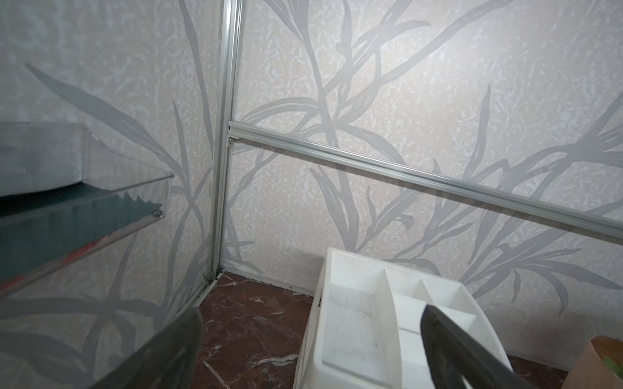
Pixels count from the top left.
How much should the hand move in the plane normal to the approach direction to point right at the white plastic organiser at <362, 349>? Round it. Go 7 centimetres right and 21 centimetres down.
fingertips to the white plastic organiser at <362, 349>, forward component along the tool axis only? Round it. Estimated 11 centimetres.
